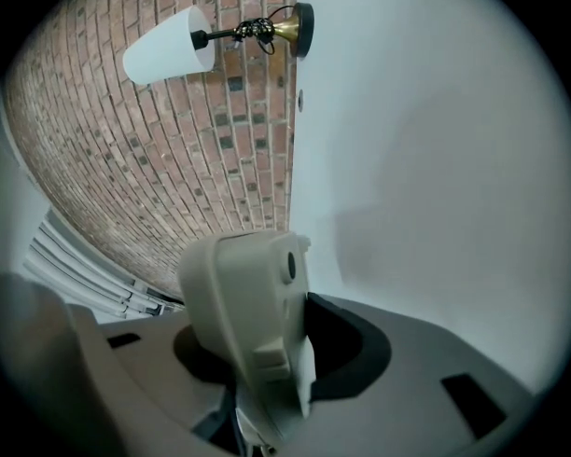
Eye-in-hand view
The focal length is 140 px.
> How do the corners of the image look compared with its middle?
The corners are dark and vignetted, while the middle is brighter.
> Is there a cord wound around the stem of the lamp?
Yes, a dark cord is wrapped around the lamp's stem.
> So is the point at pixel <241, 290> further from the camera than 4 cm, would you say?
yes
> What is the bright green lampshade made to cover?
The lampshade is white, not green; it covers a lamp's bulb.
